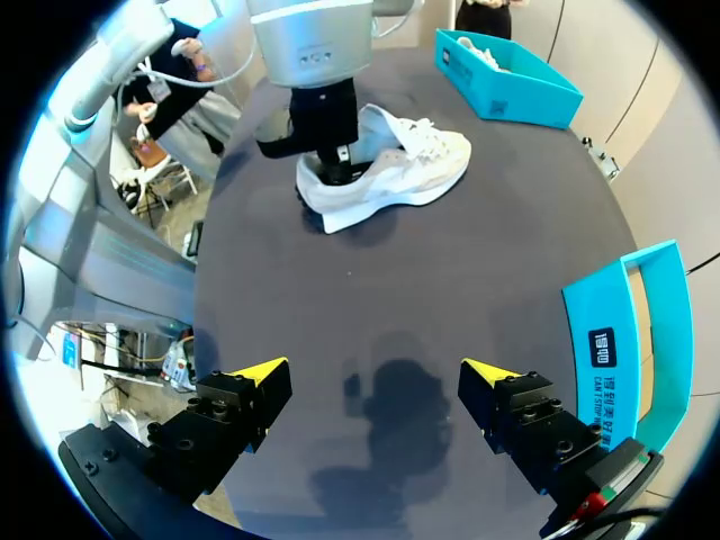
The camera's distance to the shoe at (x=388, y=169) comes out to 28.9 centimeters.
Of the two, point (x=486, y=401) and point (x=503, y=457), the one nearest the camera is point (x=486, y=401).
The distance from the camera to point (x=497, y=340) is 29.1 centimeters.
